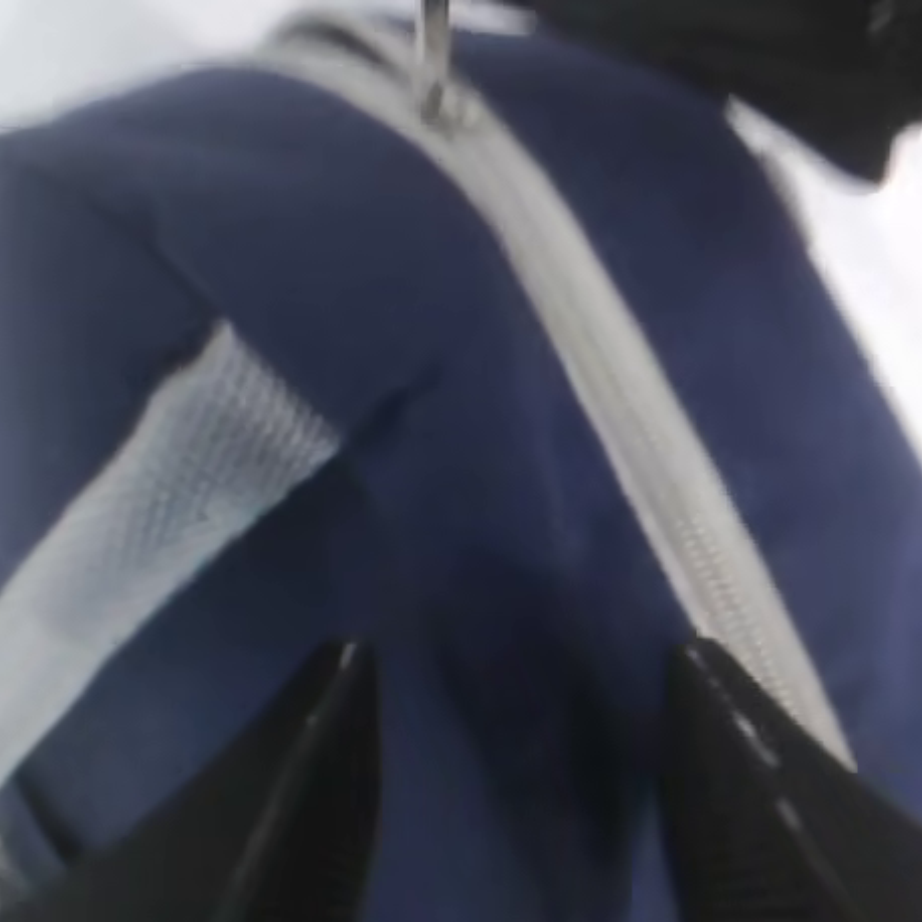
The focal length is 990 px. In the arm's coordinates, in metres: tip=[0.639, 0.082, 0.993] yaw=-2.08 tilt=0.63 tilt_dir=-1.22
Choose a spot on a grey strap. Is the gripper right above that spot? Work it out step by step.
Grey strap: at (121, 544)
Where the gripper would land: (525, 742)
Gap right in the picture ≈ -0.045 m
Gap up in the picture ≈ 0.024 m
Picture right, in the arm's axes = (cos(yaw), sin(yaw)) = (cos(-2.08), sin(-2.08)) = (-0.487, -0.873)
Picture up, in the arm's axes = (-sin(yaw), cos(yaw)) = (0.873, -0.487)
Move = gap right × picture right + gap up × picture up = -0.045 × (-0.487, -0.873) + 0.024 × (0.873, -0.487) = (0.043, 0.028) m
New position = tip + move = (0.639, 0.082) + (0.043, 0.028) = (0.682, 0.110) m
Distance to move = √(0.043² + 0.028²) = 0.051 m
Lined up (within 0.02 m)? 0.051 ≥ 0.02, so no
